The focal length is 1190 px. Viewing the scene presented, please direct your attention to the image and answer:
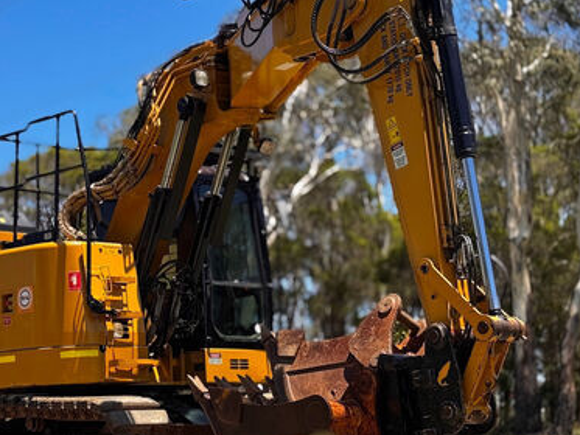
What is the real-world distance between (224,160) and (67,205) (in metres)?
1.82

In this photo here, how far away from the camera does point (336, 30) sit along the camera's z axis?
1072 cm

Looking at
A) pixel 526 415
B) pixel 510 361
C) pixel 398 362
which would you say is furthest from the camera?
pixel 510 361

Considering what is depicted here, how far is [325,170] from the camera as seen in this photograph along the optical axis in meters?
48.6

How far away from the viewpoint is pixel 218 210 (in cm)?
1293

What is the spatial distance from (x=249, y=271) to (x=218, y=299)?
2.04 feet

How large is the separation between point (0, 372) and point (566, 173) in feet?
105

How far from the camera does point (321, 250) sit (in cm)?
5092

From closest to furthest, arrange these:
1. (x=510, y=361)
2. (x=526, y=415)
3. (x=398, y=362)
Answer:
(x=398, y=362)
(x=526, y=415)
(x=510, y=361)

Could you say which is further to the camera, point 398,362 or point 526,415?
point 526,415

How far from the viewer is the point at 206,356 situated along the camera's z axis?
1240 cm

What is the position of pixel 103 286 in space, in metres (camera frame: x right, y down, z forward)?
(-1.92, 0.71, 12.15)

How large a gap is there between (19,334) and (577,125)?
29767mm

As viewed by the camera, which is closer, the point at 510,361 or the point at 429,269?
the point at 429,269

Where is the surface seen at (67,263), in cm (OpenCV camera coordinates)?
(-229, 47, 1217)

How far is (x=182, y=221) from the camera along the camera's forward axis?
42.8 feet

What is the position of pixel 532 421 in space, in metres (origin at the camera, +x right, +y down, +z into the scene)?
(6.65, 5.62, 33.23)

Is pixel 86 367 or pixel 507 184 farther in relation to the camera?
pixel 507 184

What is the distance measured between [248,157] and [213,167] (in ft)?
1.33

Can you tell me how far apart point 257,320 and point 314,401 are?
3.95 meters

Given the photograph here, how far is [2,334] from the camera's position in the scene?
12.8 metres

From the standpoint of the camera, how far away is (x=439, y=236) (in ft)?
31.6

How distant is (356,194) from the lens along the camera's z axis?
5065 centimetres
